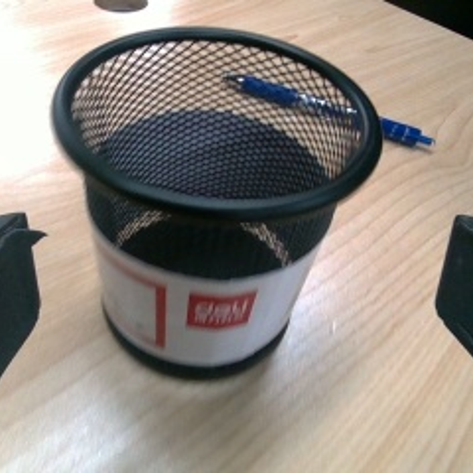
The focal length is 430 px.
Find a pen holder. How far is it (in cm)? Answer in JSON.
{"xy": [205, 221], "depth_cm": 9.7}
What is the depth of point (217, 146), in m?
0.16
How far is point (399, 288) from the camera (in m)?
0.20
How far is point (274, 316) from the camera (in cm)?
14.6
